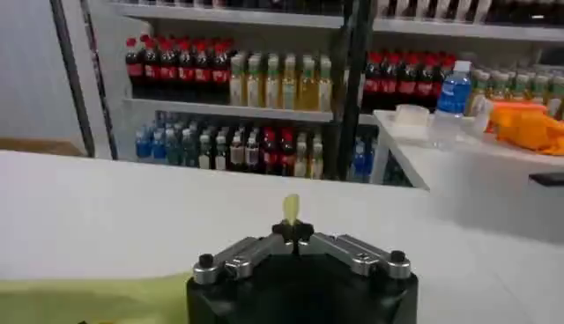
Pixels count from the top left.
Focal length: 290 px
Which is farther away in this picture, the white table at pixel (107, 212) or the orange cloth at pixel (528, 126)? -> orange cloth
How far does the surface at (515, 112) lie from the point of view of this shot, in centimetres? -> 77.4
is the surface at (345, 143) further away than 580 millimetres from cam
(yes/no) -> Yes
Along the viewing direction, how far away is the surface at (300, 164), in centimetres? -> 129.1
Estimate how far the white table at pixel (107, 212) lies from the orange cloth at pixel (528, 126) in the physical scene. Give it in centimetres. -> 94.2
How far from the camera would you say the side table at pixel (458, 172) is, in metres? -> 0.603
